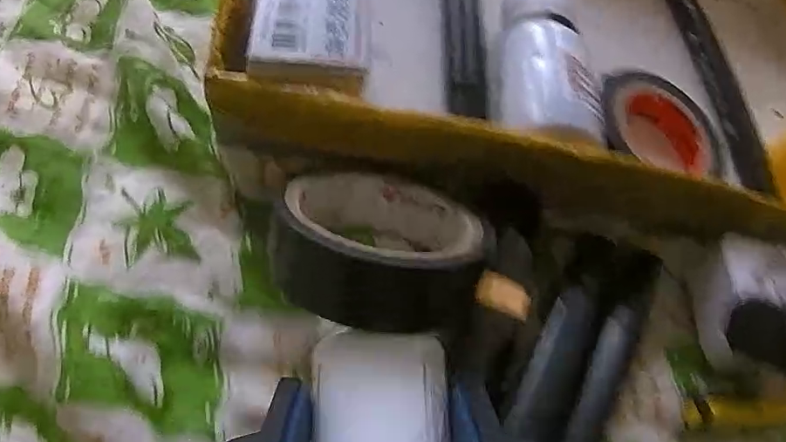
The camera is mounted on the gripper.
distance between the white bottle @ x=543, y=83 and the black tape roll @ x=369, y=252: 88mm
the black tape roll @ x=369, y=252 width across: 47mm
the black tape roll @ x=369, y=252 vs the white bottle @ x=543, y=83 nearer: the black tape roll
